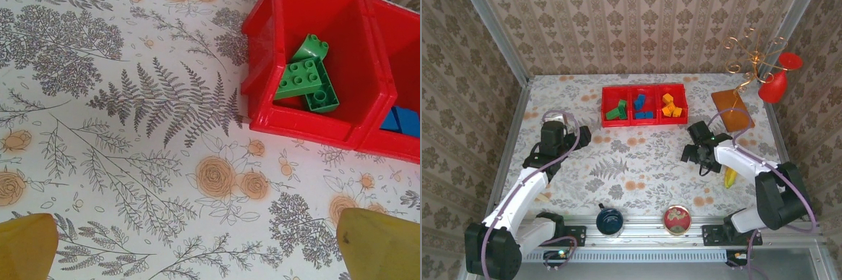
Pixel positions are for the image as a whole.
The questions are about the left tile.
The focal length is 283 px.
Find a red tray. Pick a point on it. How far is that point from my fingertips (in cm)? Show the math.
Where the fingertips would meet: pixel (196, 224), depth ≈ 9.4 cm
Red tray: pixel (265, 43), depth ≈ 30.6 cm
Forward = object depth - fingertip depth = 30.6 - 9.4 = 21.2 cm
Right of the fingertips ≈ 7.8 cm
Down from the fingertips ≈ -12.0 cm
Straight-line distance = sqrt(forward^2 + right^2 + down^2) = sqrt(21.2^2 + 7.8^2 + (-12.0)^2) = 25.6 cm
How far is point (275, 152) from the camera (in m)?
0.299
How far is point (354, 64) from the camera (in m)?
0.306
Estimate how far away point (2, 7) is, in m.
0.279
